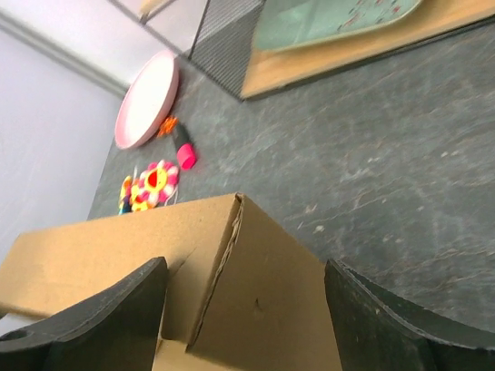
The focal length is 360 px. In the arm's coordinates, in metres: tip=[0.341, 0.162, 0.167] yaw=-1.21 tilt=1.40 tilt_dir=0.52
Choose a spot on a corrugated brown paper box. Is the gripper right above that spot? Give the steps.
Corrugated brown paper box: at (258, 370)
Spot straight below the gripper: (247, 267)
Error right in the image ~ -0.002 m
Error up in the image ~ -0.040 m
Image right, in the arm's axes = (cos(yaw), sin(yaw)) = (cos(-1.21), sin(-1.21)) = (0.353, -0.936)
Image up, in the arm's axes = (-sin(yaw), cos(yaw)) = (0.936, 0.353)
Move = error right * image right + error up * image up = -0.002 * (0.353, -0.936) + (-0.040) * (0.936, 0.353) = (-0.038, -0.012) m
Goal = tip + move = (0.341, 0.162) + (-0.038, -0.012) = (0.303, 0.150) m
Length of the move = sqrt((-0.038)**2 + (-0.012)**2) = 0.040 m
Lined up (within 0.02 m)? 0.040 >= 0.02, so no
